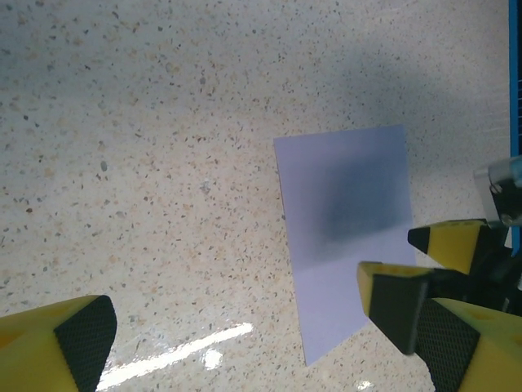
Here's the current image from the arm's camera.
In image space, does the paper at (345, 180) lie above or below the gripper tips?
Above.
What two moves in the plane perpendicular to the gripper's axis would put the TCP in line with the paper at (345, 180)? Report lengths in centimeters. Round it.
Right by 8 cm, down by 5 cm.
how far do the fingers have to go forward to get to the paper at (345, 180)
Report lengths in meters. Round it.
0.21 m.
